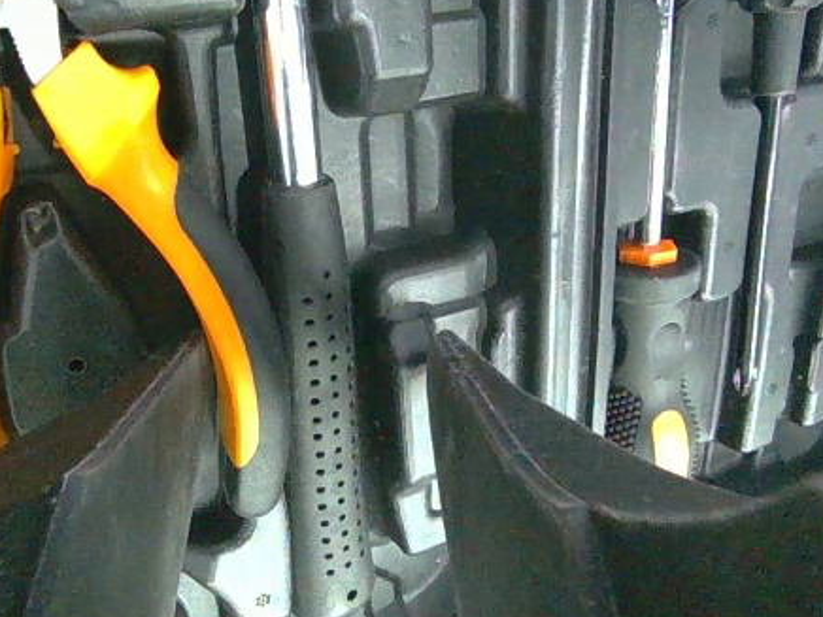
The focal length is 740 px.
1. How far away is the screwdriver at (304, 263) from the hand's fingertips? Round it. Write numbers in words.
two centimetres
